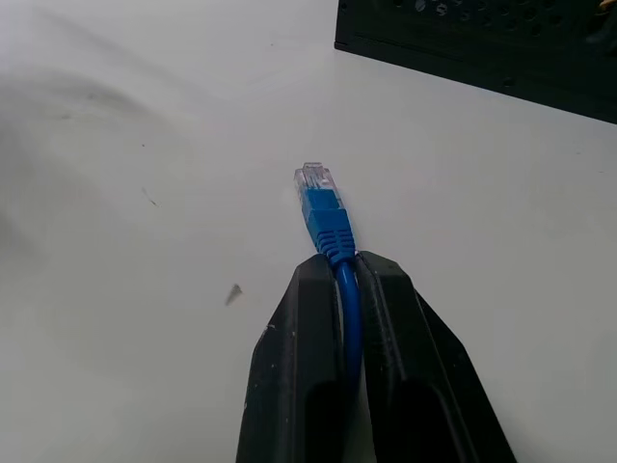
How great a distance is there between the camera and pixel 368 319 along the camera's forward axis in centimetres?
7.6

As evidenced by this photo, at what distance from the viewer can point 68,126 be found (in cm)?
15.4

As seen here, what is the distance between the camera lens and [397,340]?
0.064 m

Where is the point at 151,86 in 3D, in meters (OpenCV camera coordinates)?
(-0.071, -0.068, 0.177)

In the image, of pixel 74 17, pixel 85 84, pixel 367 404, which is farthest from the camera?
pixel 74 17

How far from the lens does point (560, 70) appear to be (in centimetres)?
17.8

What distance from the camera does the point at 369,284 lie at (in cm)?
7.8

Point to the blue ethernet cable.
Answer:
[329, 225]

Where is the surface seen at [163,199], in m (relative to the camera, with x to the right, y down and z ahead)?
(-0.047, -0.011, 0.128)

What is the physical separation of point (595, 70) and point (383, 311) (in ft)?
0.588

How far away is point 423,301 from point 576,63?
168 mm

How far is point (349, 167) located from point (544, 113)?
11.7 centimetres

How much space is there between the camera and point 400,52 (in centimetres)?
20.7

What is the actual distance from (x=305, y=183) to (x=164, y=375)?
0.231 feet

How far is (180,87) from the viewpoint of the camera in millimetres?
178

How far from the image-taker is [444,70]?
0.202m

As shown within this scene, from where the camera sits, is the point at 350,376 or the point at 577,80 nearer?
the point at 350,376
